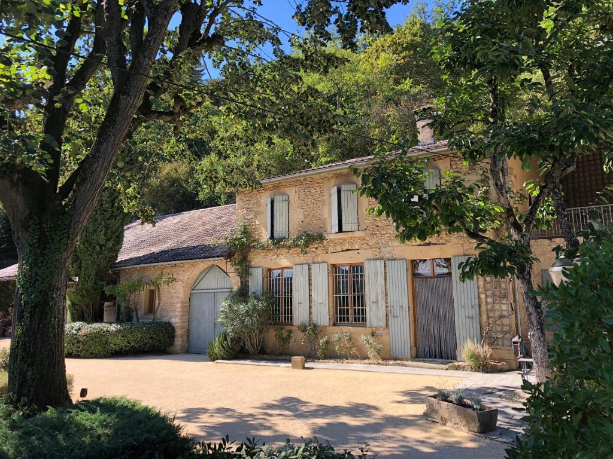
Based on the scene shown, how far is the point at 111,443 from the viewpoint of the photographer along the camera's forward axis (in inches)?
139

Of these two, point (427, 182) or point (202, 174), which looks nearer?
point (202, 174)

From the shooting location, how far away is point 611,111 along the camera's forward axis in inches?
159

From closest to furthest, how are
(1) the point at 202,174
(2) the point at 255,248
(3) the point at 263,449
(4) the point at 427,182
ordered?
(3) the point at 263,449 < (1) the point at 202,174 < (4) the point at 427,182 < (2) the point at 255,248

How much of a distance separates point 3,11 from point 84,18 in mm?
1858

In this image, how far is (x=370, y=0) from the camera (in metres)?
5.29

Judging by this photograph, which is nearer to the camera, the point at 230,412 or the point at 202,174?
the point at 230,412

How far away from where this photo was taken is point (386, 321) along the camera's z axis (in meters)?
10.3

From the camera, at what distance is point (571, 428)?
1.63 meters

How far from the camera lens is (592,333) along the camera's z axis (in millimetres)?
1626

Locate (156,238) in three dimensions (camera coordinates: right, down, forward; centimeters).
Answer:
(-586, 36, 1661)

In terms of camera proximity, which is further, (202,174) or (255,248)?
(255,248)

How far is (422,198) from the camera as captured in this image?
5242 millimetres

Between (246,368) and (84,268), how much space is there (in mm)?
7287

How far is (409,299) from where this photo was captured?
10133 millimetres

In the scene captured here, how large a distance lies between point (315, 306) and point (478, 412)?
22.1ft

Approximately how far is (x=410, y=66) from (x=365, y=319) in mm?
13780

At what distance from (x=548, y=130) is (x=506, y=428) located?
11.5 feet

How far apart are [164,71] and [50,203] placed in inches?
104

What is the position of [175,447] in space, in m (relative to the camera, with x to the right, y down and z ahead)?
(-1.17, 1.94, 3.78)

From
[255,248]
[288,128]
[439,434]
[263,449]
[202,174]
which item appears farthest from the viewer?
[255,248]

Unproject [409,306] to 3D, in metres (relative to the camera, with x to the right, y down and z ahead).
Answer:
(2.44, 1.83, 10.09)

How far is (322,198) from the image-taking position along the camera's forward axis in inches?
463
